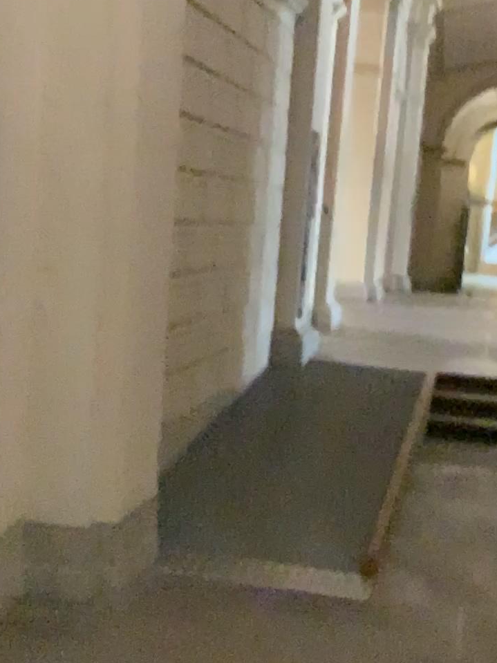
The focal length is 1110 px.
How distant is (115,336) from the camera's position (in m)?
4.29

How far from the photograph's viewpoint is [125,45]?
13.8 ft

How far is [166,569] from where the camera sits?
188 inches

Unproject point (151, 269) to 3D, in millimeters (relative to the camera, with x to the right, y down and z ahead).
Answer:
(-391, -251, 4513)

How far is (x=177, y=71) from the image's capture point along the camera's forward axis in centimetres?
453

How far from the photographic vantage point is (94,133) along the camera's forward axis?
4.13m

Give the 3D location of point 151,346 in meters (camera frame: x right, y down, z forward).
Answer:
(-0.40, 0.06, 4.57)

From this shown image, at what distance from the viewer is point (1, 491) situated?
410cm

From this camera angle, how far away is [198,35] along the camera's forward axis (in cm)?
482

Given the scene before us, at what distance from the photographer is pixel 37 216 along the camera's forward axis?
4.01m

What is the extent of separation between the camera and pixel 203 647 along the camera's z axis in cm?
400
